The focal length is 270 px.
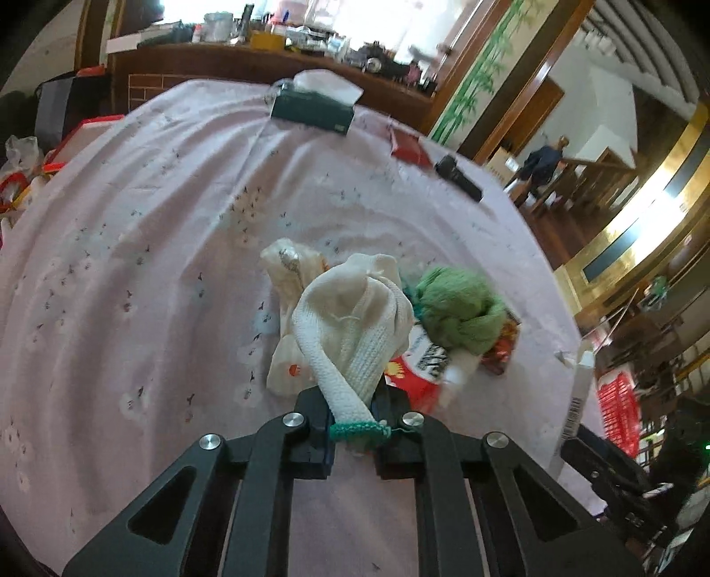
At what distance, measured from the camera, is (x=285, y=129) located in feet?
1.269

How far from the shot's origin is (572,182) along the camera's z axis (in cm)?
231.0

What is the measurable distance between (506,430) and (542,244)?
2748mm

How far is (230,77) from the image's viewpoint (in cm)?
55.6

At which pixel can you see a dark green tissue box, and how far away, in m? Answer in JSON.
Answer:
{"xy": [313, 111], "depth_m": 0.404}

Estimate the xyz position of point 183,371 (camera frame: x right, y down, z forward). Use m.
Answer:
(-0.116, 0.052, 0.154)

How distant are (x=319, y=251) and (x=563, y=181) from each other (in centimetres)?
351.6

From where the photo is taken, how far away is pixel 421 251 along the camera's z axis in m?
0.329

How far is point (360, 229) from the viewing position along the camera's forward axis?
308mm

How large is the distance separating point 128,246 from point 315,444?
0.775 feet

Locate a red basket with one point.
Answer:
[619,412]

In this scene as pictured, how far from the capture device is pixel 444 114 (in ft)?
2.767

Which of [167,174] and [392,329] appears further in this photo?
[167,174]

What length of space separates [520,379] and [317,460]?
0.986 ft

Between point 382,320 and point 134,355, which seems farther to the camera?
point 134,355

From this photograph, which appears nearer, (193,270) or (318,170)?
(193,270)

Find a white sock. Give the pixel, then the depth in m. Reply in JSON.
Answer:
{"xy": [355, 328], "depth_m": 0.106}

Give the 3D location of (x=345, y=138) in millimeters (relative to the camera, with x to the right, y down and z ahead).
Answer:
(-15, -290, 445)

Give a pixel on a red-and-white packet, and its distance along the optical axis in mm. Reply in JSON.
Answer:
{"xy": [412, 368], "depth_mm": 187}

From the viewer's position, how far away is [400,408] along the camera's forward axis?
0.281ft

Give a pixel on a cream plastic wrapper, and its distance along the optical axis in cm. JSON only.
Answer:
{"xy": [289, 275], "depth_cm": 19.9}

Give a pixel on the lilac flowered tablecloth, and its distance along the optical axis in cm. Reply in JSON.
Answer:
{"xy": [132, 266], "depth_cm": 17.6}

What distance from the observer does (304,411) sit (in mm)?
84
